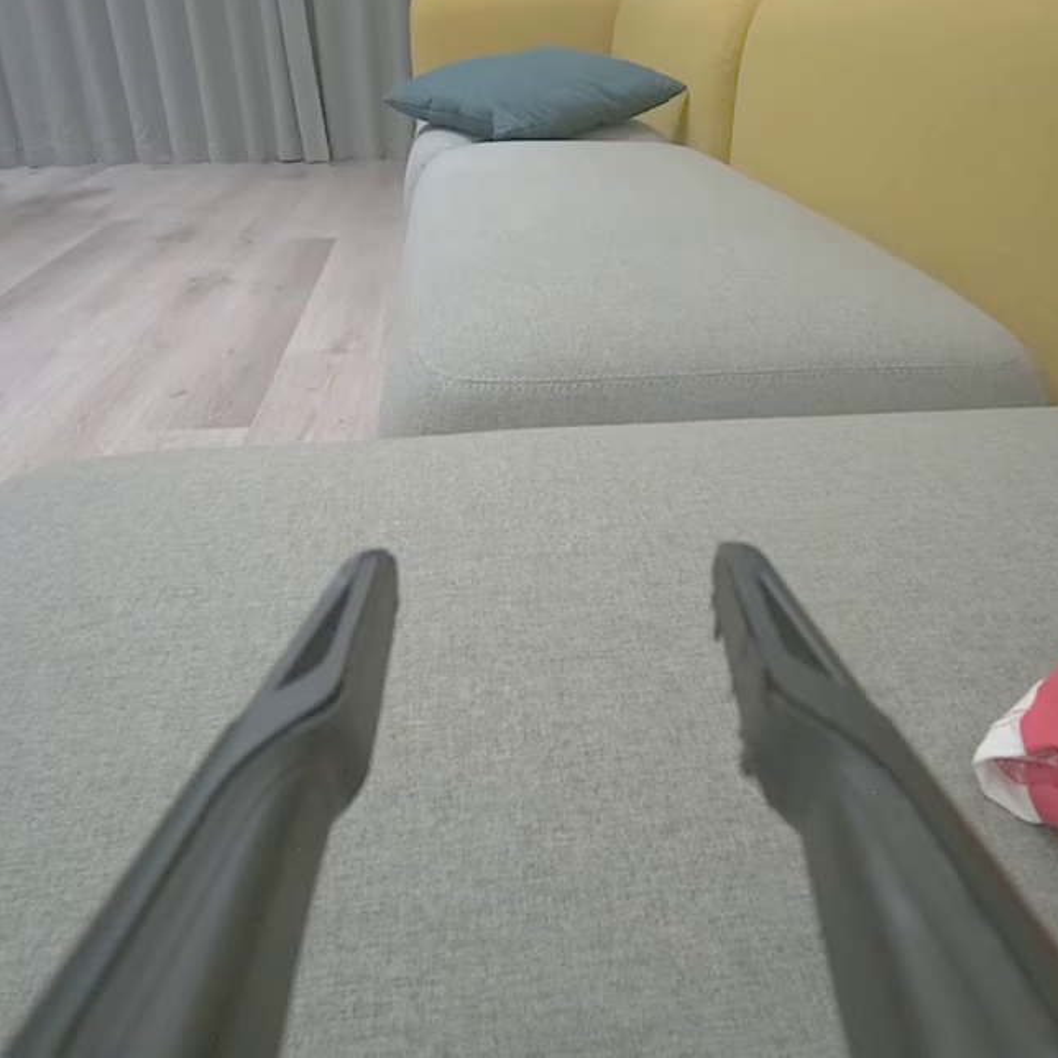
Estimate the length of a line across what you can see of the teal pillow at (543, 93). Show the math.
Actual span ≈ 65.0 cm
Edge pixels: (385, 99), (684, 88)
Span in pixels = √((684 − 385)² + (99 − 88)²) = 299 px
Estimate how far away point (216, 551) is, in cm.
34.7
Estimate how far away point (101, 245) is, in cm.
222.8
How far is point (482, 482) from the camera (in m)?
0.396
